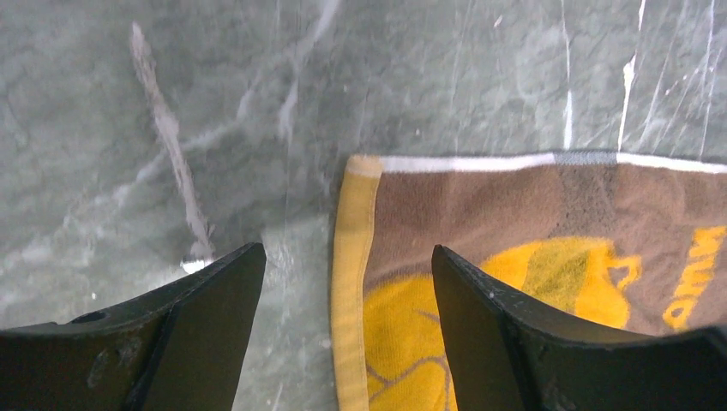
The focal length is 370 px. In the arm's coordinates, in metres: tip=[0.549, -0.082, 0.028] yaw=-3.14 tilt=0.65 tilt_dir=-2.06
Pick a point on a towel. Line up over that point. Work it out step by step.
Towel: at (591, 227)
Spot straight below the gripper: (336, 235)
Error right in the picture ~ 0.161 m
Error up in the picture ~ -0.017 m, after correcting for the viewing angle (in raw pixels, the point is above the landing spot)
Picture right, in the arm's axes = (cos(yaw), sin(yaw)) = (cos(-3.14), sin(-3.14)) = (-1.000, -0.002)
Picture up, in the arm's axes = (-sin(yaw), cos(yaw)) = (0.002, -1.000)
Move = error right * picture right + error up * picture up = 0.161 * (-1.000, -0.002) + (-0.017) * (0.002, -1.000) = (-0.161, 0.017) m
Target = tip + move = (0.549, -0.082) + (-0.161, 0.017) = (0.388, -0.065) m
Length of the move = sqrt((-0.161)**2 + 0.017**2) = 0.162 m
Lined up to begin with (within 0.02 m)? 0.162 >= 0.02, so no
